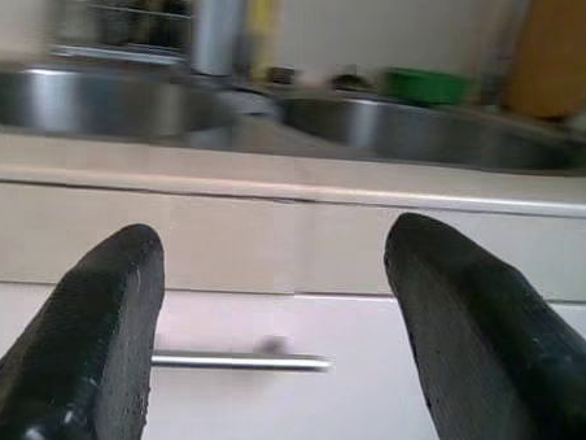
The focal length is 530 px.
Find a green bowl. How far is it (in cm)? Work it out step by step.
Pixel: (425, 87)
Opposite edges: (383, 83), (465, 93)
Size in the image = √((465 - 383)² + (93 - 83)²) = 83 px
True size ≈ 13.1 cm
Distance from the camera = focal length · true size / size in the image = 530 · 13.1 / 83 = 83.7 cm
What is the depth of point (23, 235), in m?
0.329
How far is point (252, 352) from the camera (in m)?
0.391
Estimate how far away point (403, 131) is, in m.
0.843
